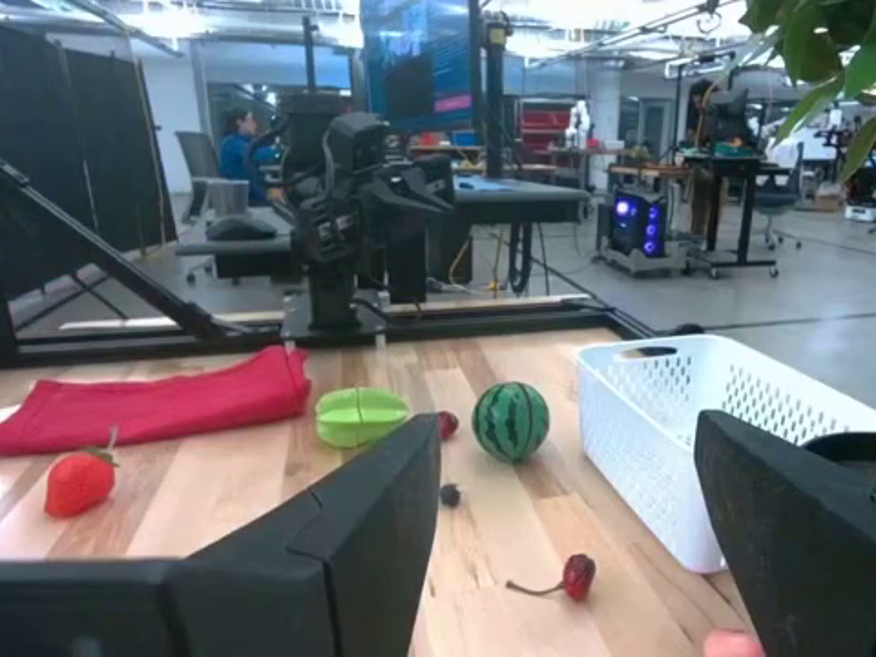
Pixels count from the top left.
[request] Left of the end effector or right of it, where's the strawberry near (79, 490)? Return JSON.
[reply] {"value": "left"}
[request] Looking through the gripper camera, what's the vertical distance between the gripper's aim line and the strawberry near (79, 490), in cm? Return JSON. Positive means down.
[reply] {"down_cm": 18.4}
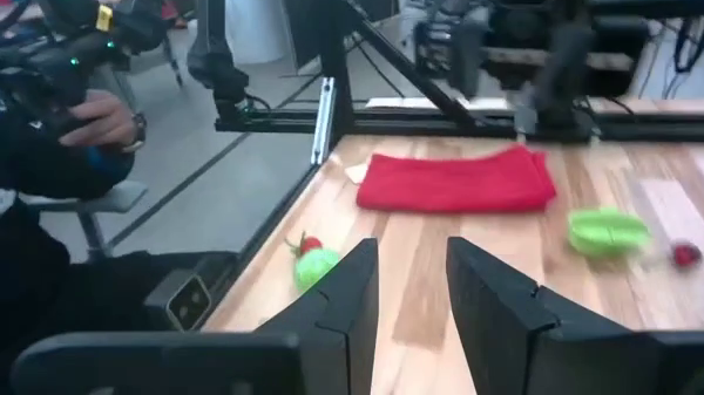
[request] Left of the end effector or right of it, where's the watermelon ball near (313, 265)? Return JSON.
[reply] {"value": "left"}
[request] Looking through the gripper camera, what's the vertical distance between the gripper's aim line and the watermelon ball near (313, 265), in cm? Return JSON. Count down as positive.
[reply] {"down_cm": 14.6}
